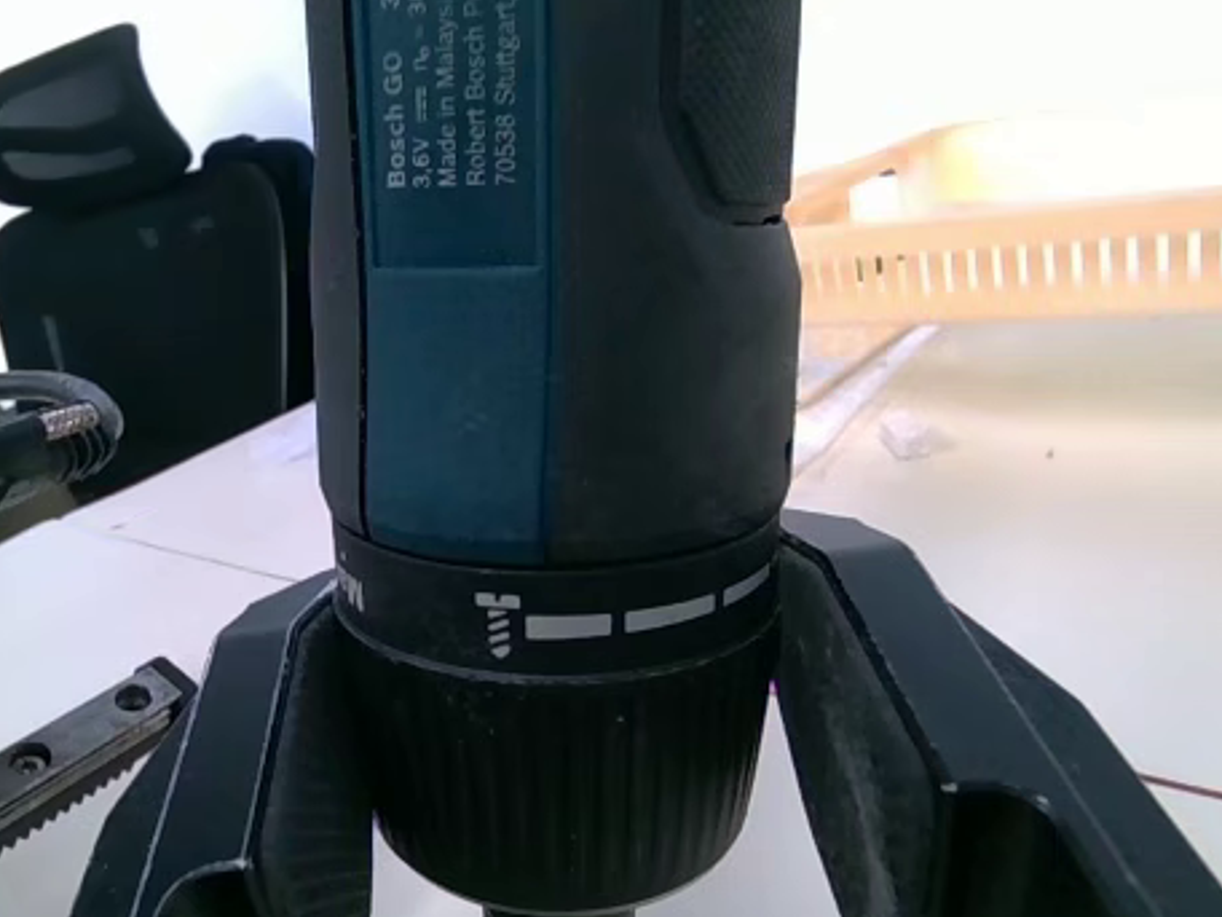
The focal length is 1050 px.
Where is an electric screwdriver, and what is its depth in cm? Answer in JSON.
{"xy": [556, 65], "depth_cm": 6.3}
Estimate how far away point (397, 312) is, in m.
0.071
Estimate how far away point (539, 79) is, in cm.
6.3
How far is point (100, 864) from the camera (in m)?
0.064
